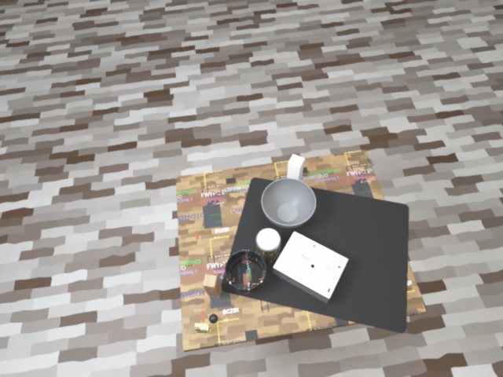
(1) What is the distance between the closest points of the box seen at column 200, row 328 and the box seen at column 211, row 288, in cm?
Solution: 8.8 cm.
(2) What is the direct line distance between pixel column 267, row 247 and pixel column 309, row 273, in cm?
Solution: 14.8 cm.
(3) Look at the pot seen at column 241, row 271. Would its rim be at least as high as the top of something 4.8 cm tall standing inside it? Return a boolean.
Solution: True
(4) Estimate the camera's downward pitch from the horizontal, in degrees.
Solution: 59 degrees.
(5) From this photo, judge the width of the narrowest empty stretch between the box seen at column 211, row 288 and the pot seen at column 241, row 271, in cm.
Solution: 2.3 cm.
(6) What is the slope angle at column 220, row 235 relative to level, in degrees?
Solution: 0 degrees.
